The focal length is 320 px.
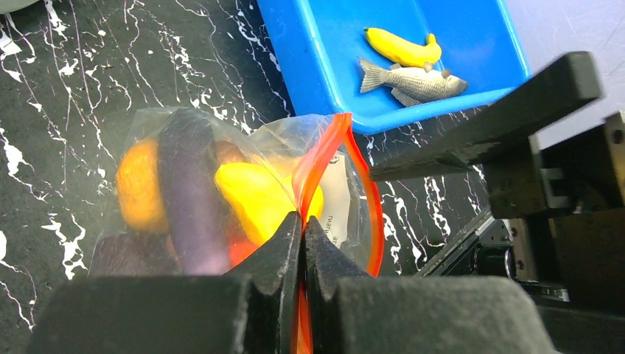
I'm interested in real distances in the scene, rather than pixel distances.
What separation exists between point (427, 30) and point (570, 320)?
57.6 centimetres

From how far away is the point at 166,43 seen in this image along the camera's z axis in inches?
14.35

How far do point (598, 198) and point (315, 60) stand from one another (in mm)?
240

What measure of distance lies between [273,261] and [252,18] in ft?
1.374

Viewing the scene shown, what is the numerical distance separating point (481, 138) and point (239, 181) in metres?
0.168

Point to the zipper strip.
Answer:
[324,147]

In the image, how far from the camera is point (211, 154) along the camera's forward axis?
25.9cm

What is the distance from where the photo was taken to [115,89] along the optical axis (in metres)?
0.330

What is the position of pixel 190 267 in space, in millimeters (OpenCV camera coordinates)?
(-84, 63, 229)

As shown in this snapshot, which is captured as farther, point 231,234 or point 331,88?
point 331,88

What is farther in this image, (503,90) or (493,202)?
(503,90)

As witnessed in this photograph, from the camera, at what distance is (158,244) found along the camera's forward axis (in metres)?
0.245

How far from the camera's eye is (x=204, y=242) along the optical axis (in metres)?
0.236

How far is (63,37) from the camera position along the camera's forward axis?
1.039ft

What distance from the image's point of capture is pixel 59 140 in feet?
0.978

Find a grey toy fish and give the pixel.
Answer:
(413,82)

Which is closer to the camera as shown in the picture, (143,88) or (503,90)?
(143,88)

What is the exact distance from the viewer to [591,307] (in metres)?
0.129

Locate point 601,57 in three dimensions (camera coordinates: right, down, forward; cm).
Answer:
(48.1, -19.9, 51.3)
